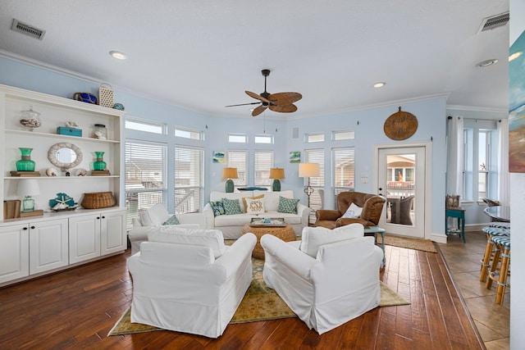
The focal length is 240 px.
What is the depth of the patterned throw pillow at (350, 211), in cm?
403.5
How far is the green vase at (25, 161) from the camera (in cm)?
315.8
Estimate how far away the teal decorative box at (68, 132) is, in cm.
353.1
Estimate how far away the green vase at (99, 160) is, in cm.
389.0
